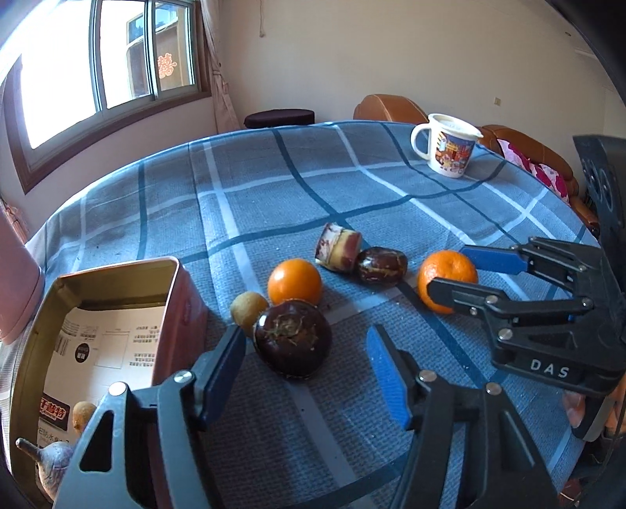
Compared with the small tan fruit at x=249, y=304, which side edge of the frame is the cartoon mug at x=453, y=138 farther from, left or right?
Left
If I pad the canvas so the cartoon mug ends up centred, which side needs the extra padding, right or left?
Right
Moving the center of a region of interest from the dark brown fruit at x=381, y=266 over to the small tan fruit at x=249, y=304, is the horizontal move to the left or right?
Left
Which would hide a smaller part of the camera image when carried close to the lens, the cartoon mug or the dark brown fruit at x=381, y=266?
The dark brown fruit
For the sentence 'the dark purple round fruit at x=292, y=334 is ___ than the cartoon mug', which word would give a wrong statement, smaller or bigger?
Bigger
